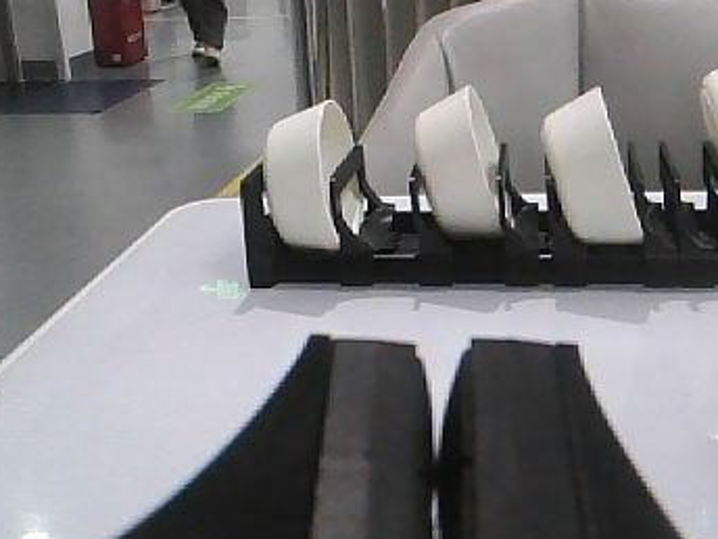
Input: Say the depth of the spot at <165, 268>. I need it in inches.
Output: 31.5 inches
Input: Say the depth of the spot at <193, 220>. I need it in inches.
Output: 35.7 inches
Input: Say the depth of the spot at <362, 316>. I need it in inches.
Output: 27.0 inches
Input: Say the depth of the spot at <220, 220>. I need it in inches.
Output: 35.5 inches
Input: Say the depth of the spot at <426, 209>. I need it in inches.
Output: 30.9 inches
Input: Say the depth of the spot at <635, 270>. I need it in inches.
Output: 27.2 inches
